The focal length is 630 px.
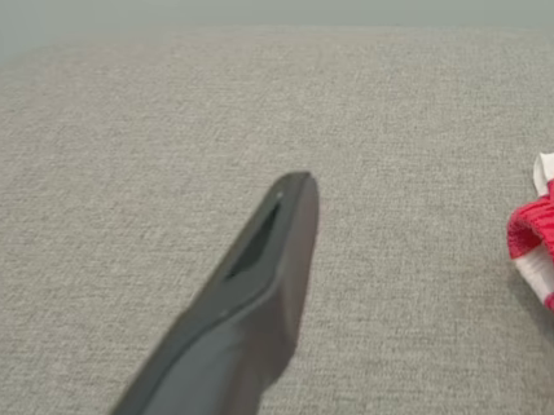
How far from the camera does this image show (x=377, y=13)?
27.84 inches

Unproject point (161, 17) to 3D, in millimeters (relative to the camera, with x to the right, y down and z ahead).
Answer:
(-131, -222, 783)

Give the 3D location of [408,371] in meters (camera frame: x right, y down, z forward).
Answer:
(0.040, 0.051, 0.200)

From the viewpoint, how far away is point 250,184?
0.29 metres

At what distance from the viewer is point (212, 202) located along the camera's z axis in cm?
28.5

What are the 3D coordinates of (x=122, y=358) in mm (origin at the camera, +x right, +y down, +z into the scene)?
(-48, 49, 232)

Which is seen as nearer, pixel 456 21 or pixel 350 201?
pixel 350 201

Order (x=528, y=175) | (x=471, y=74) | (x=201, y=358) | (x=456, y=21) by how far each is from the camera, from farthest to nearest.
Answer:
1. (x=456, y=21)
2. (x=471, y=74)
3. (x=528, y=175)
4. (x=201, y=358)

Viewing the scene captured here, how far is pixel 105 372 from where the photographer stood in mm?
229

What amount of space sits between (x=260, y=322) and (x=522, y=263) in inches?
5.63

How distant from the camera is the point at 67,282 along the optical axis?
0.27 metres

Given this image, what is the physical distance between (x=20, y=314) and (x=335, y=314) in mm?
114

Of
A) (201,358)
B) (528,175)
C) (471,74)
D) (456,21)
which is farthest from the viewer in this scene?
(456,21)

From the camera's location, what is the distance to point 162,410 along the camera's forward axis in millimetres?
70

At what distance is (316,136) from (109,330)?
4.96 inches

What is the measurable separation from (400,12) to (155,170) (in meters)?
0.47

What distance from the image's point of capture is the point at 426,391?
0.635ft

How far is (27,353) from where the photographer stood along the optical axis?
24.4 centimetres

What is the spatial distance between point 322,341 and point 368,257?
0.129 feet

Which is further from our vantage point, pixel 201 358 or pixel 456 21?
pixel 456 21

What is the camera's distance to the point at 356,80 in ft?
1.17
